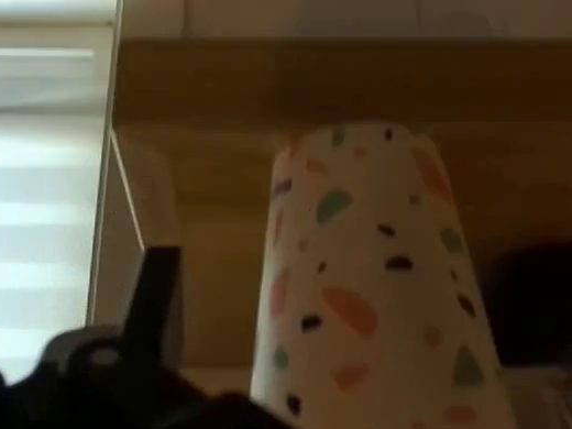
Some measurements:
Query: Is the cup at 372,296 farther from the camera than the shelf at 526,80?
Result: nope
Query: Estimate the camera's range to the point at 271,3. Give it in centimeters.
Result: 70.8 centimeters
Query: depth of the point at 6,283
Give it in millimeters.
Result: 654 millimeters
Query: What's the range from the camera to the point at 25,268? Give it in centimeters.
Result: 66.0 centimeters
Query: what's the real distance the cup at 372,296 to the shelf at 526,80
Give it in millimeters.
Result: 104 millimeters
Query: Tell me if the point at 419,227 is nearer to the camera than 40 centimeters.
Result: yep
